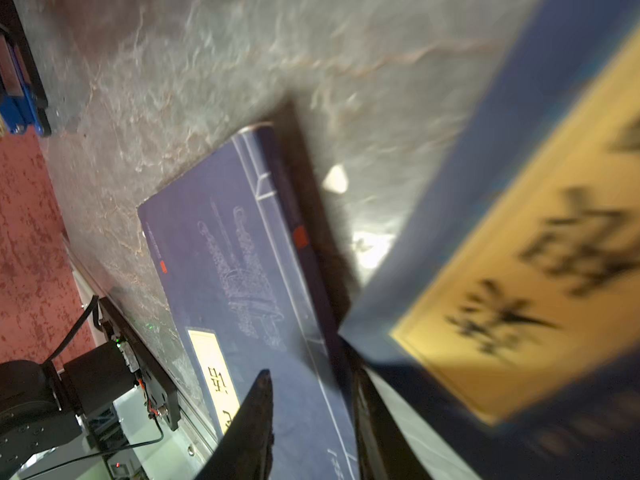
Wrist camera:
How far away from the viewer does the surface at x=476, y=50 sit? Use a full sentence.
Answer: The surface at x=476, y=50 has a depth from the camera of 0.06 metres.
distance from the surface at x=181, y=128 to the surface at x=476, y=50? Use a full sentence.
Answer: Going straight from the surface at x=181, y=128 to the surface at x=476, y=50 covers 0.13 metres.
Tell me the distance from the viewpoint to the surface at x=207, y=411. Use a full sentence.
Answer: The depth at the surface at x=207, y=411 is 0.24 metres.
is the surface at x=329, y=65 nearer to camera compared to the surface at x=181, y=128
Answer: yes
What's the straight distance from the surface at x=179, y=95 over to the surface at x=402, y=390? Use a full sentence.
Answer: The direct distance between the surface at x=179, y=95 and the surface at x=402, y=390 works out to 0.15 metres.
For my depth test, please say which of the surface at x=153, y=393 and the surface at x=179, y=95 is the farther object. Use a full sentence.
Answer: When the surface at x=153, y=393 and the surface at x=179, y=95 are compared by camera distance, the farther is the surface at x=153, y=393.
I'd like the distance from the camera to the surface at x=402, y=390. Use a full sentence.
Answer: Along the camera's viewing axis, the surface at x=402, y=390 is 0.09 metres out.
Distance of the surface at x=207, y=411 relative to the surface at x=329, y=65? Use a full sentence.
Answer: Measured point to point, the surface at x=329, y=65 and the surface at x=207, y=411 are 0.27 metres apart.
